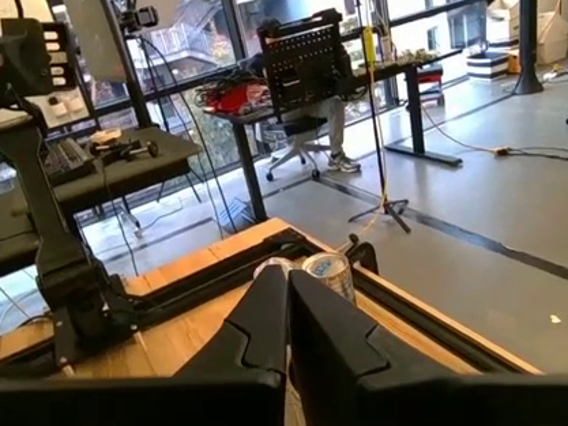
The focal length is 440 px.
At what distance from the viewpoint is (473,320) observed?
5.915ft

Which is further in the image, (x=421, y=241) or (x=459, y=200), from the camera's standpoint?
(x=459, y=200)

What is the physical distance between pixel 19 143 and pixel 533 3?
4.777 meters

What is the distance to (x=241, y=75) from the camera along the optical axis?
9.588 ft

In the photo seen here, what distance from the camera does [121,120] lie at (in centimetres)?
319.5

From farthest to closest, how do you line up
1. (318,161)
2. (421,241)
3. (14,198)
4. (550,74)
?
(550,74)
(318,161)
(421,241)
(14,198)

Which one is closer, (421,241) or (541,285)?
(541,285)

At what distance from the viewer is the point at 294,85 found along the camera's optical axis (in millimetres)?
2491

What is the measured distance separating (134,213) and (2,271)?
266.5 centimetres

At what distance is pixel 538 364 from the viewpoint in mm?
1558

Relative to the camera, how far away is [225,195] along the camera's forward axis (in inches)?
136.17

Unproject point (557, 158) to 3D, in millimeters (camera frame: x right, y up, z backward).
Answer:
(1764, 353, -2962)

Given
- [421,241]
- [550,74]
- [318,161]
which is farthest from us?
[550,74]

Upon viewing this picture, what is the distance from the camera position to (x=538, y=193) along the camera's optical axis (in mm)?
2603

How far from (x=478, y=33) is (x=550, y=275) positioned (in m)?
3.991

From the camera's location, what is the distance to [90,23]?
1.105 meters

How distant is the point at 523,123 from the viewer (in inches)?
143.16

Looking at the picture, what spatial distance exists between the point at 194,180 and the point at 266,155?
2.180 ft

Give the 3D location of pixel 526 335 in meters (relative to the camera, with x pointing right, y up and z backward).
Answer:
(0.889, -0.451, -1.687)

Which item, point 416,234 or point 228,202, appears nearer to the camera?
point 416,234

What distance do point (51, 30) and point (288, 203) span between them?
285.7 cm

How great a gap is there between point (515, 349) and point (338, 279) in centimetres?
144.5

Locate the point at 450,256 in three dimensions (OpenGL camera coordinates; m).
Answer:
(0.811, -0.213, -2.228)
